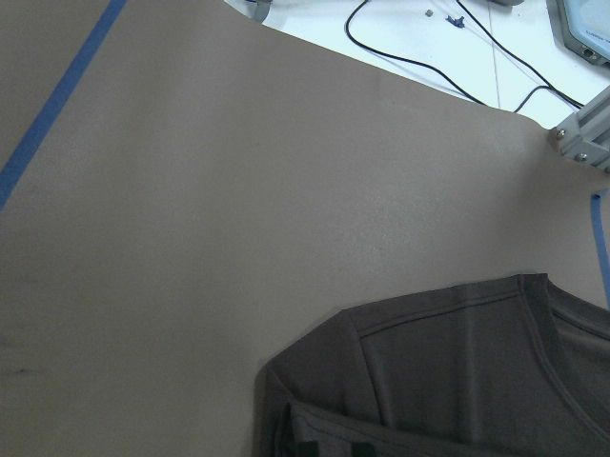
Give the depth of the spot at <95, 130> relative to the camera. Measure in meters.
about 0.262 meters
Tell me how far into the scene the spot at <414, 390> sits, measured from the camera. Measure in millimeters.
about 249 millimeters
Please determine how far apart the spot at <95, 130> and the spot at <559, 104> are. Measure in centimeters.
about 60.5 centimeters
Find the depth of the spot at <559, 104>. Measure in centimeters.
about 61.5 centimeters
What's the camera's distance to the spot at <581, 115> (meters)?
about 0.363 meters
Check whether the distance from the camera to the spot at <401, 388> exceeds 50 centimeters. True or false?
false
